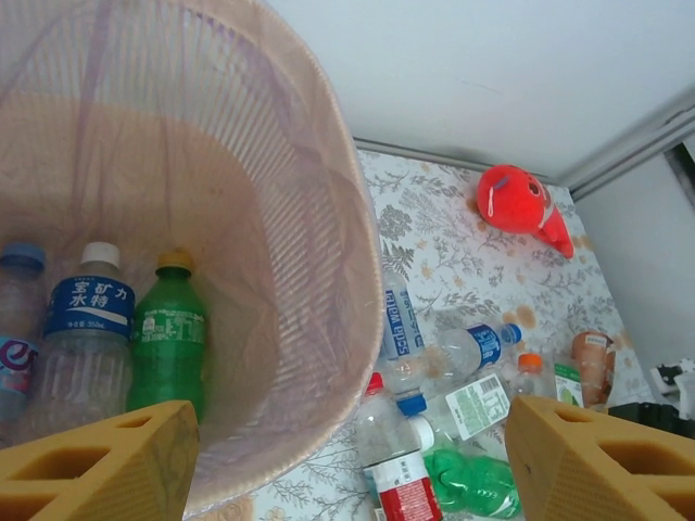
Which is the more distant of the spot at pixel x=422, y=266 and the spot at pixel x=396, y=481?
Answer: The spot at pixel x=422, y=266.
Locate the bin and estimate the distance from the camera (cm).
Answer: x=358, y=250, 20 centimetres
